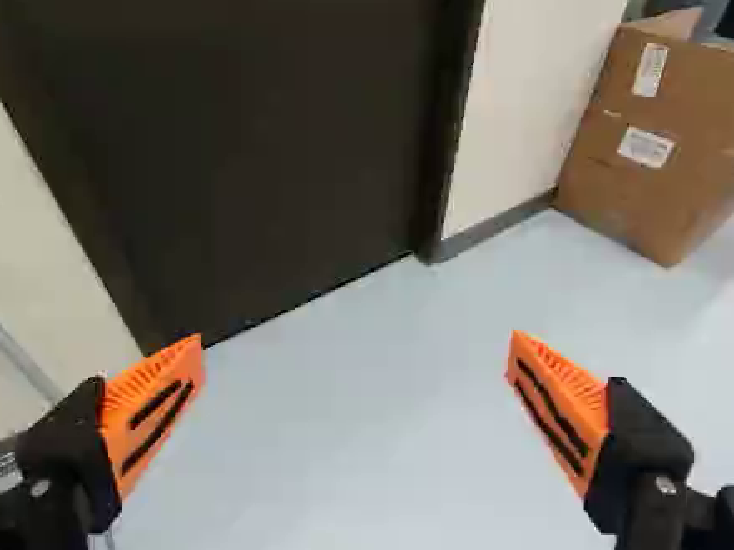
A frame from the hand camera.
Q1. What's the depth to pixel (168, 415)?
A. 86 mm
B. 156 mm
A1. B

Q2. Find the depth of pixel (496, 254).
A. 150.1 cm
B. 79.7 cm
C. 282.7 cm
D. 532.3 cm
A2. A

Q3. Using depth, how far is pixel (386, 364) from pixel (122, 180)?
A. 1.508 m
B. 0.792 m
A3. B

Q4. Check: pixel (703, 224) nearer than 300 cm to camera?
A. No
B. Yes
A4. B

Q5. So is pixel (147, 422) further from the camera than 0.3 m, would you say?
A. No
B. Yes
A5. A

